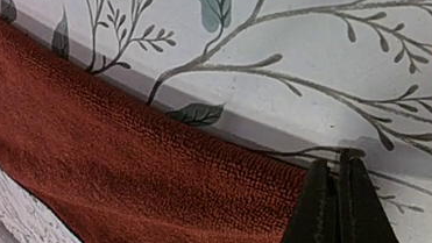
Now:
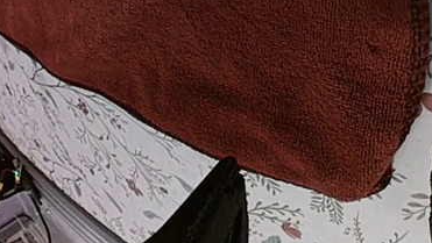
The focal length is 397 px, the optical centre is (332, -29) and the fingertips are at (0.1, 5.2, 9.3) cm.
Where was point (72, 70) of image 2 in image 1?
[24, 180]
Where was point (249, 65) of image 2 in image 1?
out of view
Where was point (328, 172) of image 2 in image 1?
out of view
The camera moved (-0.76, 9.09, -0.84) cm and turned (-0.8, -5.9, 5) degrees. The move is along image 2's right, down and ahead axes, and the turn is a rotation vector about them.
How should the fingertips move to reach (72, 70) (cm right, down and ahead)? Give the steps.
Match in image 1: (24, 180)
Lens distortion: too large to triangulate
Depth ≈ 22.6 cm
Right of the camera ≈ -17.8 cm
Down from the camera ≈ 6.7 cm
From the fingertips = (right, down, depth) − fingertips = (-17.8, 6.7, 22.6) − (0.1, 5.2, 9.3) = (-17.9, 1.5, 13.3) cm
Between the fingers? no
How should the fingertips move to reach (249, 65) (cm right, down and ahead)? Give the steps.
Match in image 1: out of view, so can't triangulate
Depth ≈ 14.8 cm
Right of the camera = (x − centre x) × depth ÷ focal length = (249 − 332) × 14.8 ÷ 397 = -3.1 cm
Down from the camera = (y − centre y) × depth ÷ focal length = (65 − (-29)) × 14.8 ÷ 397 = 3.5 cm
From the fingertips = (right, down, depth) − fingertips = (-3.1, 3.5, 14.8) − (0.1, 5.2, 9.3) = (-3.2, -1.7, 5.5) cm
Between the fingers? no
